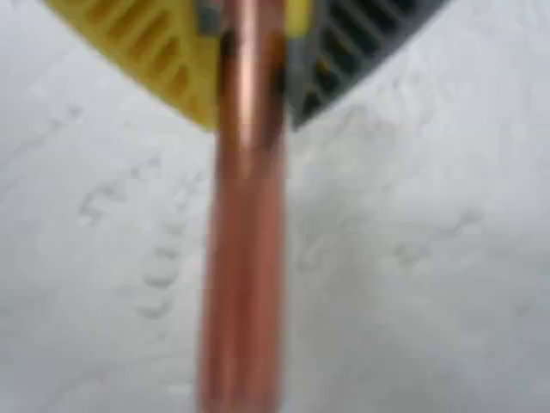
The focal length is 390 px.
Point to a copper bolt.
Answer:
(245, 259)

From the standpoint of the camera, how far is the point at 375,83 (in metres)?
0.15

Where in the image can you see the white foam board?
(430, 285)

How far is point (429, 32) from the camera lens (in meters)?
0.14
